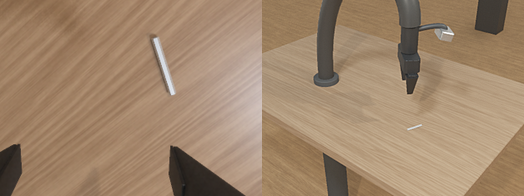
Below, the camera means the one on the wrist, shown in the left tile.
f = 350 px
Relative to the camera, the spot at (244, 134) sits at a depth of 29.5 centimeters.
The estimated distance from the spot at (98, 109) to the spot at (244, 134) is 12.4 centimeters.
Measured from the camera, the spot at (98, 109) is 28.9 centimeters away.
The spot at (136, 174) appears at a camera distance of 30.9 centimeters.
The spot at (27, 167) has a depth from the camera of 30.9 centimeters.
